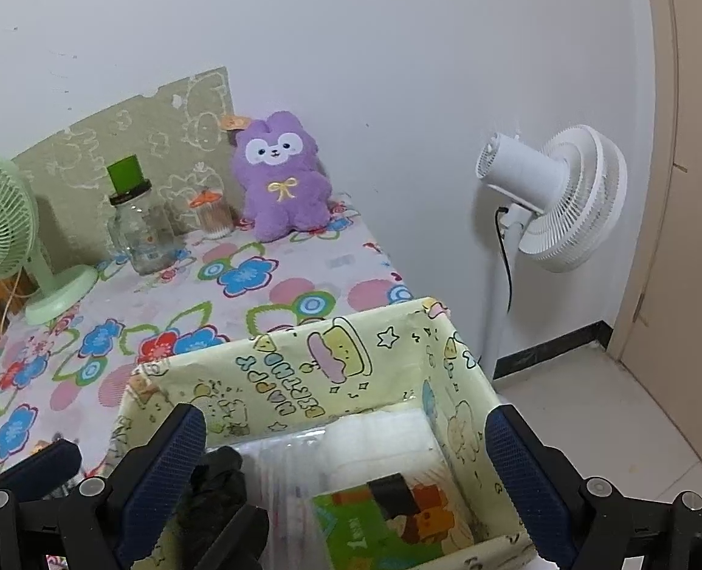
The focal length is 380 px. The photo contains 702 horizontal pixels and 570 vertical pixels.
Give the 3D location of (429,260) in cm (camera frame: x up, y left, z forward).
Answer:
(5.6, -17.6, 82.9)

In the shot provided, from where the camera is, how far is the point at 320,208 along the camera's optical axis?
0.560 meters

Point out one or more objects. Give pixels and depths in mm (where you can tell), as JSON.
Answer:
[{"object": "pale yellow cartoon-print box", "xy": [323, 370], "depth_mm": 225}, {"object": "clear plastic-wrapped white pack", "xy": [378, 443]}, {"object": "white standing fan", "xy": [560, 200], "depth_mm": 568}, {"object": "purple plush toy", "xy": [284, 181], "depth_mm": 538}]

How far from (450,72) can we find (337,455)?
68.9cm

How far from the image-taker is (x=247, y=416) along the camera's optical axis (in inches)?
9.06

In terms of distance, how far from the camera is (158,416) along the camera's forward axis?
0.201m

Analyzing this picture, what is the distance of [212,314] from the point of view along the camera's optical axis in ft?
1.372

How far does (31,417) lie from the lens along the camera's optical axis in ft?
0.989

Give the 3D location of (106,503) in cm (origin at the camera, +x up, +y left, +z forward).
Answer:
(-4.7, 5.4, 5.9)

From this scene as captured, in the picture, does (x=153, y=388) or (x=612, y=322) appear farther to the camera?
(x=612, y=322)

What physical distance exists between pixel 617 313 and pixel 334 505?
1.318 m

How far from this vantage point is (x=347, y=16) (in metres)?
0.534

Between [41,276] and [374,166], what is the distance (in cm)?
66.0

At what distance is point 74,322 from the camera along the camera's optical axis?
1.520ft

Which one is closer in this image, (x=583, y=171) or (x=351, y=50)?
(x=583, y=171)

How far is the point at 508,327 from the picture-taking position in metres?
1.034

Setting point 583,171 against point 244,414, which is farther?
point 583,171

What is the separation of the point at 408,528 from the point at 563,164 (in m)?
0.642
